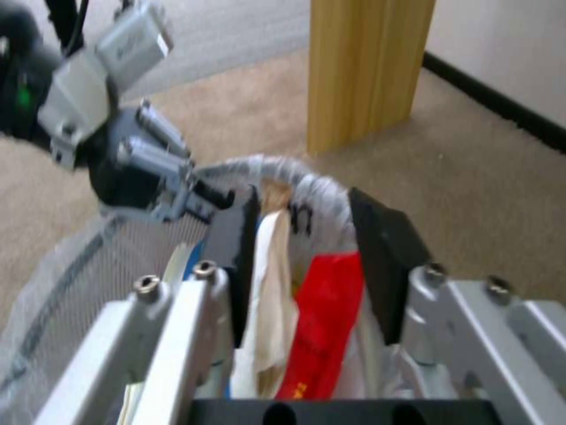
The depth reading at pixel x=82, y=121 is 16.1cm.
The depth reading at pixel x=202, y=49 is 138.5cm.
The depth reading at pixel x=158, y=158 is 18.0cm.
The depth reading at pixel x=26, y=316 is 16.6cm.
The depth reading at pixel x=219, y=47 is 139.5cm.
